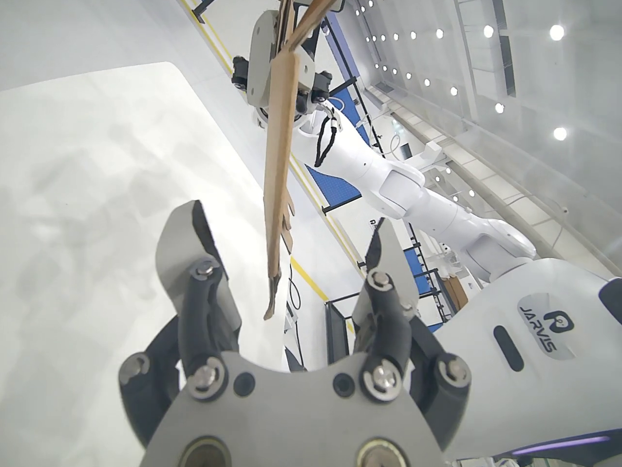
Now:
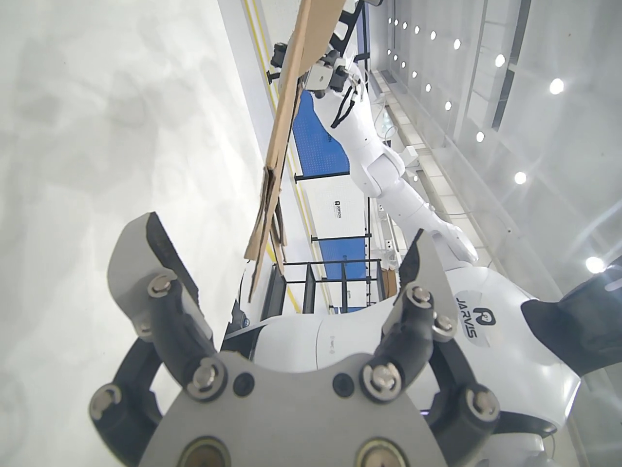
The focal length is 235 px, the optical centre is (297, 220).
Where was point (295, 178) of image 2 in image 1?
[323, 211]
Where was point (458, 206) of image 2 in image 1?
[505, 184]
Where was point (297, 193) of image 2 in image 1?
[329, 224]
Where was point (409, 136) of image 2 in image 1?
[425, 133]
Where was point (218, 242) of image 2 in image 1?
[249, 307]
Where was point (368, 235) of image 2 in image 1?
[416, 244]
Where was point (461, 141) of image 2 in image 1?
[482, 119]
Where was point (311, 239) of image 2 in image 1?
[357, 265]
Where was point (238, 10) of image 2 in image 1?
[231, 85]
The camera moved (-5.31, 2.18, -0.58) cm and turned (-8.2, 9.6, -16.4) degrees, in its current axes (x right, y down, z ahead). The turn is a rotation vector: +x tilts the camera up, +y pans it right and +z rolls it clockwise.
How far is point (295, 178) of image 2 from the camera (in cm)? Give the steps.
In image 1: (323, 211)
Lens distortion: small
Without the rotation = (323, 211) rotated by (8.2, -9.6, 16.4) degrees = (290, 180)
Parallax in x = 290 - 295 = -5 px, too small to triangulate
Depth ≈ 361.7 cm
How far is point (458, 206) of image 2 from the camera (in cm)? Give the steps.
In image 1: (505, 184)
Lens distortion: too large to triangulate
Depth ≈ 470.8 cm
